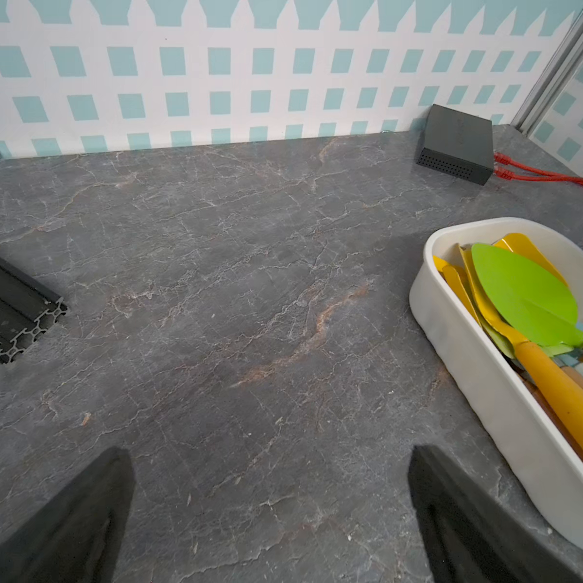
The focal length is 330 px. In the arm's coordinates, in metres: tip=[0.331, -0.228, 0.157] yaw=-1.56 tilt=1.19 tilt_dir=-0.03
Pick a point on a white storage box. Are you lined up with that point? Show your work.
White storage box: pixel (574, 505)
Where the gripper would land if it went straight down: (245, 530)
Offset right in the image ~ 0.202 m
Offset up in the image ~ 0.010 m
Image right, in the arm's axes = (cos(yaw), sin(yaw)) = (cos(-1.56), sin(-1.56)) = (0.011, -1.000)
Image up, in the arm's axes = (-sin(yaw), cos(yaw)) = (1.000, 0.011)
Move = offset right * image right + offset up * image up = 0.202 * (0.011, -1.000) + 0.010 * (1.000, 0.011) = (0.012, -0.202) m
Goal = tip + move = (0.331, -0.228) + (0.012, -0.202) = (0.343, -0.430) m
Length of the move = sqrt(0.012**2 + (-0.202)**2) = 0.202 m
Lined up (within 0.02 m)? 0.202 >= 0.02, so no
